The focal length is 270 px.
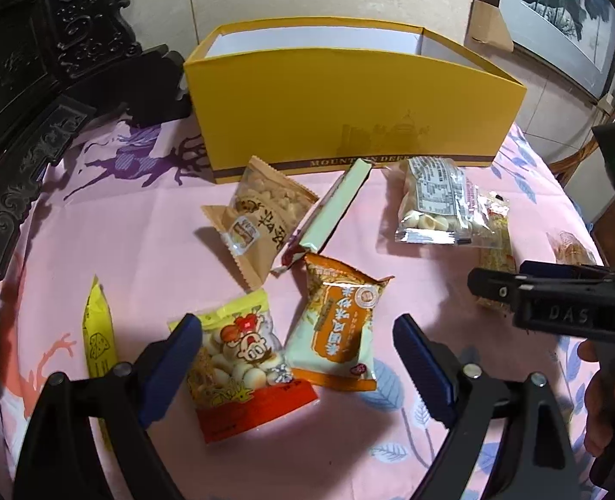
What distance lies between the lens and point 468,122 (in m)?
0.203

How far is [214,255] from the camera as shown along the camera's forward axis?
0.191 metres

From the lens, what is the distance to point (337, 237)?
0.202 m

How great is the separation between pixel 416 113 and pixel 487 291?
6.10 inches

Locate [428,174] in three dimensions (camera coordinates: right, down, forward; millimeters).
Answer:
(94, -57, 183)

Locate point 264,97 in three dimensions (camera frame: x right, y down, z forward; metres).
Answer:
(-0.030, -0.110, 0.168)

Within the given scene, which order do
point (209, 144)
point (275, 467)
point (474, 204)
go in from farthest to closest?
point (209, 144)
point (474, 204)
point (275, 467)

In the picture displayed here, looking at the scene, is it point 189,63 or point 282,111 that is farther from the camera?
point 282,111

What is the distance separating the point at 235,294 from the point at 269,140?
0.124 m

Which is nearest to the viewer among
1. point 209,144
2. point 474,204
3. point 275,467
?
point 275,467

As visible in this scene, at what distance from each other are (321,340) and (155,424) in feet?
0.399

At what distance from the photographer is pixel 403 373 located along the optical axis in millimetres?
145

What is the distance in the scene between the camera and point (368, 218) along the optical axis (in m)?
0.212

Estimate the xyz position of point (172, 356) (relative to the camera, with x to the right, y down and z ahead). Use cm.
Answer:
(-4.6, 3.7, 7.8)

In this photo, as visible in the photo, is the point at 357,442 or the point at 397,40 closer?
the point at 357,442

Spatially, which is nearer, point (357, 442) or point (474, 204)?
point (357, 442)

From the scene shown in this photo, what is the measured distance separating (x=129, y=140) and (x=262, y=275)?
303 millimetres

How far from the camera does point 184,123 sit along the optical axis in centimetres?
30.2

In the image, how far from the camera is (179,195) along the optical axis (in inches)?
8.81

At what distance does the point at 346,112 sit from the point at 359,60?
0.046 m

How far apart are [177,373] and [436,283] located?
0.175 metres

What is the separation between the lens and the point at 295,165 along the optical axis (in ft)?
0.746

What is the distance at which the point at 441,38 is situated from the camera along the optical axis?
0.255m
